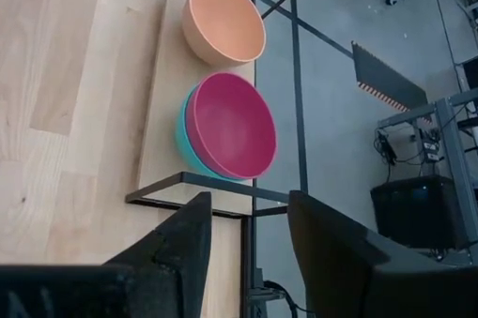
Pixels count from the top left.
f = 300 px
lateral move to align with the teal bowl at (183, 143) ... left by 0.06 m
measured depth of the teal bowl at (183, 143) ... 0.39 m
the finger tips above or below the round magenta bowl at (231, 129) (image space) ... below
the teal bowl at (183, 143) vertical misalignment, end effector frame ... down by 0.07 m
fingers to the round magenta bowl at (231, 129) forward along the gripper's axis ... 0.34 m
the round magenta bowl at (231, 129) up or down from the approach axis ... down
